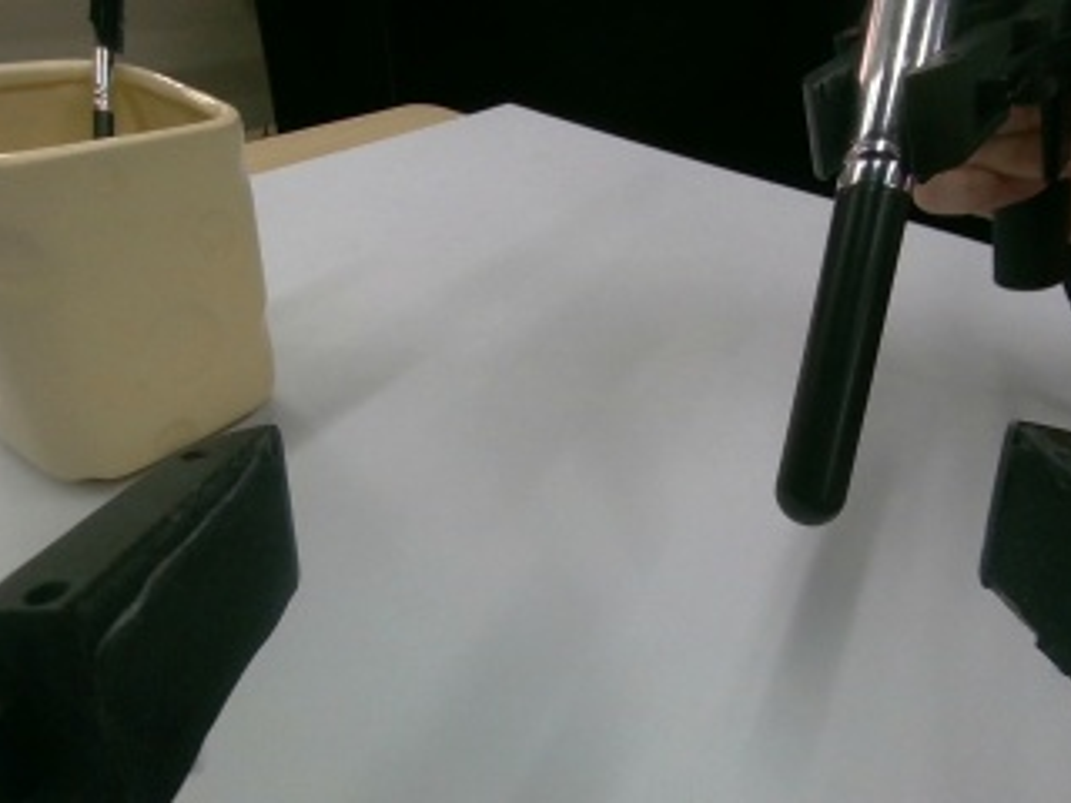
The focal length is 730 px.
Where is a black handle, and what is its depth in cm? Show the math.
Position in the image: (875, 205)
Endpoints: (803, 523), (876, 186)
Size in the image = √((876 − 803)² + (523 − 186)²) = 345 px
Physical size ≈ 7.7 cm
Depth = focal length × physical size / size in the image = 730 × 7.7 / 345 = 16.3 cm
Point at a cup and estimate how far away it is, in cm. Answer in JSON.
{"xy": [75, 242], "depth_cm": 18.4}
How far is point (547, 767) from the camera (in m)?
0.179
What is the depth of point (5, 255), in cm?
17.8
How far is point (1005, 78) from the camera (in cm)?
15.8
